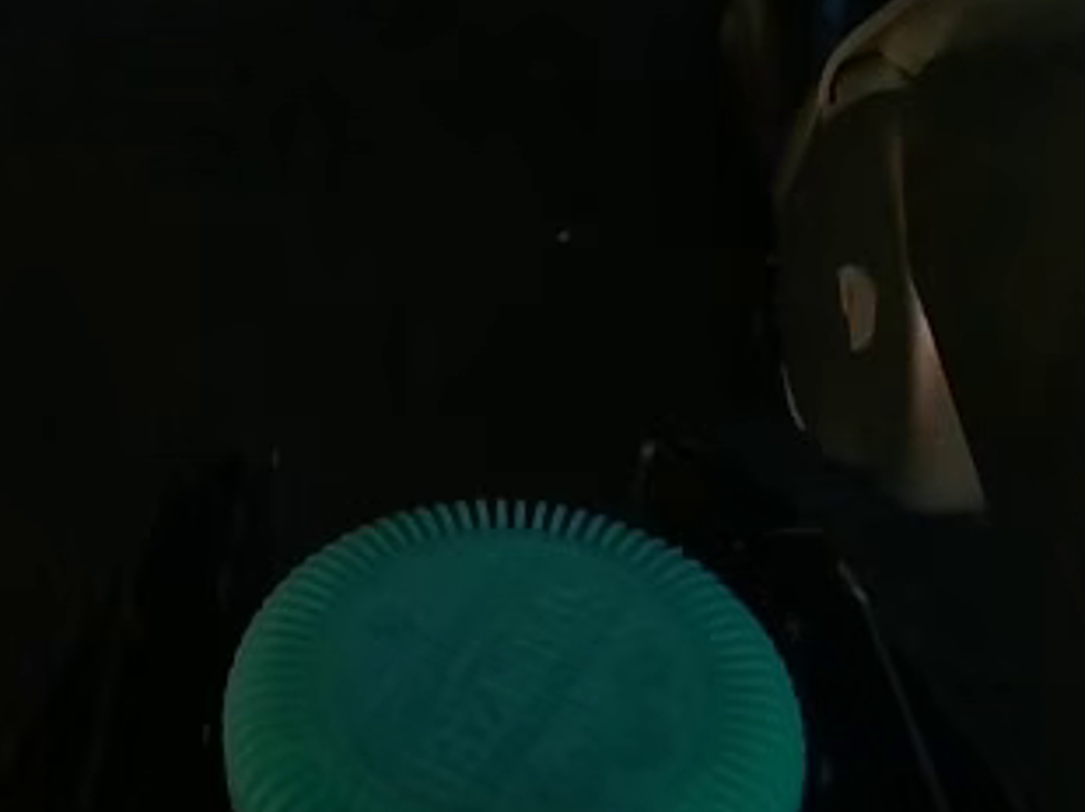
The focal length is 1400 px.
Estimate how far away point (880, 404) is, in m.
0.251
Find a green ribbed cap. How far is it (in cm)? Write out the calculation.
Position in the image: (519, 729)
Endpoints: (236, 803), (799, 803)
Size in the image = 799 - 236 = 563 px
Physical size: about 2.7 cm
Depth = focal length * physical size / size in the image = 1400 * 2.7 / 563 = 6.7 cm
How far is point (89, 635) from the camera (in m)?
0.078
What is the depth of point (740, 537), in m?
0.085
